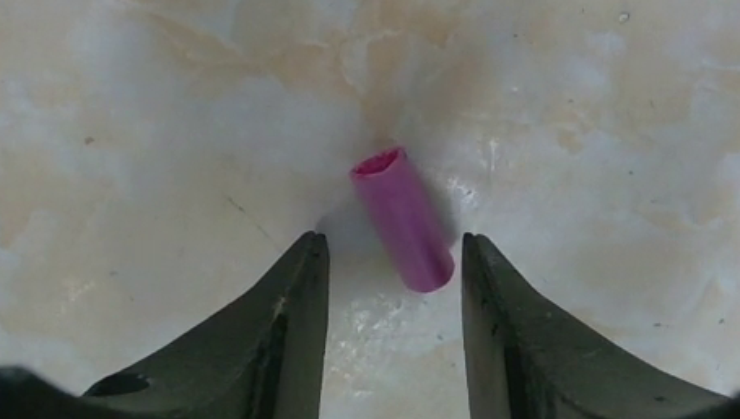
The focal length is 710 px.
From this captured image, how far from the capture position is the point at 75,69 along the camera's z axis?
0.443 ft

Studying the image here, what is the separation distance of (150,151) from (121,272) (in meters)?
0.03

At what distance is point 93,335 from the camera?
15.3cm

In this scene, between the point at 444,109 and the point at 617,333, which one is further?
the point at 617,333

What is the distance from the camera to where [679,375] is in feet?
0.60

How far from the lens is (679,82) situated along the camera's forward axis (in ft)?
0.51

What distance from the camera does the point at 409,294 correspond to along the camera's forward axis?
16.2cm

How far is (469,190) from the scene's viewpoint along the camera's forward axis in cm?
15.6

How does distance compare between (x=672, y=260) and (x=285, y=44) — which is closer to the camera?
(x=285, y=44)

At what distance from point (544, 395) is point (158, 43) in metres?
0.10

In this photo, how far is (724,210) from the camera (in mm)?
169

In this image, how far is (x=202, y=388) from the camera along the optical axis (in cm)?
7.4

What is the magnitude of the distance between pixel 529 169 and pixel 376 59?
0.04 m

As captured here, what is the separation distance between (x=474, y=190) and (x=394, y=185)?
2.1 cm

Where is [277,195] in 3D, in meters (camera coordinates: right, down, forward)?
(-0.019, -0.003, 0.150)

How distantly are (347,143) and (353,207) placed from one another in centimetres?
1.4

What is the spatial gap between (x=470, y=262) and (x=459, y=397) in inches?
2.26

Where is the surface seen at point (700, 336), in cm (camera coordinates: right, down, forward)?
(8.5, 3.3, 17.9)

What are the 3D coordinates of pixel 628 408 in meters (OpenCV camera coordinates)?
(0.024, 0.018, 0.065)

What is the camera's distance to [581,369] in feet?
0.26
